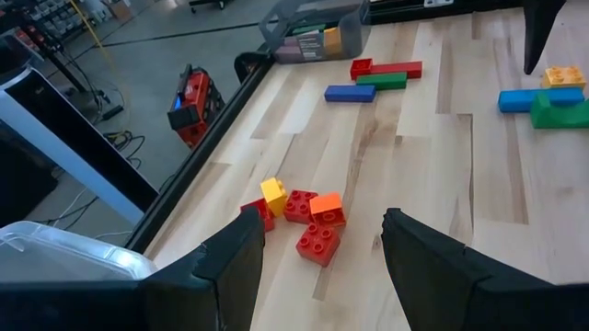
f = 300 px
Q1. If someone said the camera shows the blue bar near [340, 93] on the gripper's right, would you disagree or agree?
(A) agree
(B) disagree
A1. A

Q2. Should a stitched panorama frame go on the right or left edge to reveal more space on the side of the gripper opposite the blue bar?
(A) right
(B) left
A2. B

